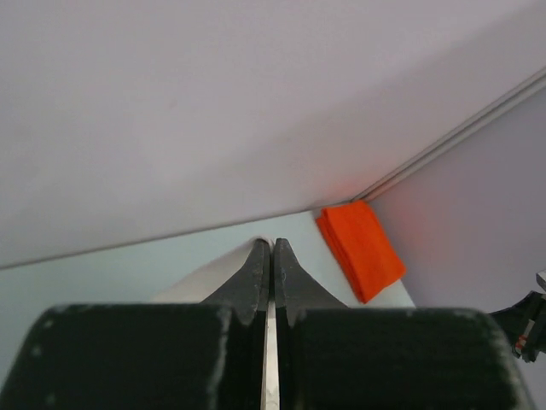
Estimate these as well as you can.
range to the point at (140,77):
205 mm
sensor-to-point at (187,66) distance:
214 mm
shallower of the point at (508,61) and the point at (241,55):
the point at (241,55)
